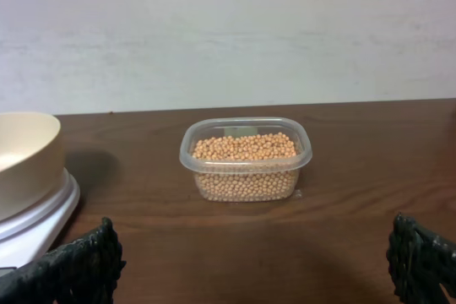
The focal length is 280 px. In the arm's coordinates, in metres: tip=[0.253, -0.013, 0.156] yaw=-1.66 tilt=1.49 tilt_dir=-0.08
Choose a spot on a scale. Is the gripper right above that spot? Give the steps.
Scale: at (19, 237)
Going straight down, the gripper lands: below the picture
Error right in the picture ≈ -0.242 m
Error up in the picture ≈ 0.130 m
Picture right, in the arm's axes = (cos(yaw), sin(yaw)) = (cos(-1.66), sin(-1.66)) = (-0.089, -0.996)
Picture up, in the arm's axes = (-sin(yaw), cos(yaw)) = (0.996, -0.089)
Move = error right * picture right + error up * picture up = -0.242 * (-0.089, -0.996) + 0.130 * (0.996, -0.089) = (0.151, 0.229) m
New position = tip + move = (0.253, -0.013) + (0.151, 0.229) = (0.404, 0.216) m
Distance to move = sqrt(0.151^2 + 0.229^2) = 0.274 m
Lined up (within 0.02 m)? 0.274 >= 0.02, so no
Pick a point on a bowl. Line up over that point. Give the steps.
Bowl: at (22, 147)
Going straight down, the gripper lands: below the picture
Error right in the picture ≈ -0.300 m
Error up in the picture ≈ 0.239 m
Picture right, in the arm's axes = (cos(yaw), sin(yaw)) = (cos(-1.66), sin(-1.66)) = (-0.089, -0.996)
Picture up, in the arm's axes = (-sin(yaw), cos(yaw)) = (0.996, -0.089)
Move = error right * picture right + error up * picture up = -0.300 * (-0.089, -0.996) + 0.239 * (0.996, -0.089) = (0.265, 0.278) m
New position = tip + move = (0.253, -0.013) + (0.265, 0.278) = (0.518, 0.265) m
Distance to move = sqrt(0.265^2 + 0.278^2) = 0.384 m
Lined up already (within 0.02 m)? 0.384 >= 0.02, so no
